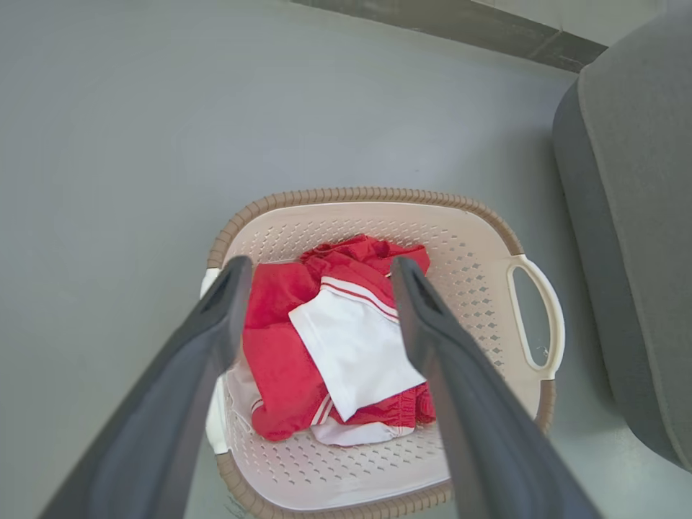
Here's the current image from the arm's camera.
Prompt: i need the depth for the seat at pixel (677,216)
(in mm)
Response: ~392 millimetres

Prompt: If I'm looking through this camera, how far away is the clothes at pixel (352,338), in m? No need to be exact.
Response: ~0.34 metres

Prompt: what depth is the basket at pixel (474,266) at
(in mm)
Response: ~358 millimetres

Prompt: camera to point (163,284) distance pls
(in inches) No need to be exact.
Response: ~13 inches

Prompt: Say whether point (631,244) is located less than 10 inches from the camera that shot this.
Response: Nope

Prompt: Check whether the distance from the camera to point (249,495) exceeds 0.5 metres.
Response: Nope

